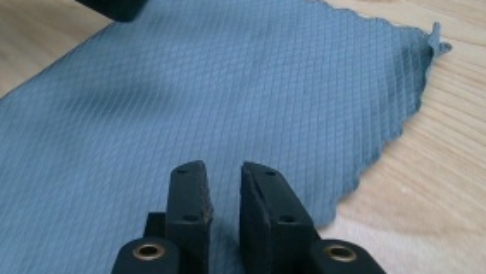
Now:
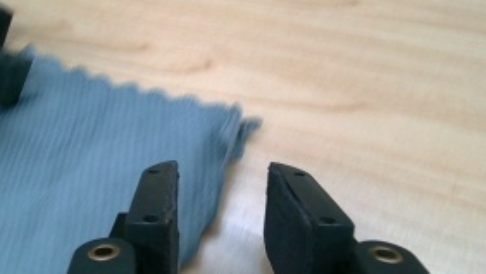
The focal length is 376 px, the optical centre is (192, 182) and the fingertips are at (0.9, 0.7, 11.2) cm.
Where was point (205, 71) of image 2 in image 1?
[388, 3]
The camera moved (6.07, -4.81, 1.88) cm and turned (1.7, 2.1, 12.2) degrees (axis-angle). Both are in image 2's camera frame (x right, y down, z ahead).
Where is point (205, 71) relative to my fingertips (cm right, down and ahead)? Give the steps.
In image 1: (388, 3)
Lens distortion: small
Without the rotation = (388, 3) rotated by (-1.7, -2.1, -12.2) degrees = (329, -15)
Parallax in x = 329 - 205 = 124 px
Pixels from centre = 329 - 192 = 137 px
Depth = (focal length * move right - pixels from centre * move ahead) / parallax = (376 * 6.07 - 137 * 1.88) / 124 = (2282.32 - 257.56) / 124 = 2024.76 / 124 = 16.3 cm
Right of the camera = (x - centre x) * depth / focal length = (205 - 192) * 16.3 / 376 = 0.6 cm
Down from the camera = (y - centre y) * depth / focal length = (71 - 182) * 16.3 / 376 = -4.8 cm
From the fingertips = (right, down, depth) - fingertips = (0.6, -4.8, 16.3) - (0.9, 0.7, 11.2) = (-0.3, -5.5, 5.1) cm
Is that point where the fingertips would close? no
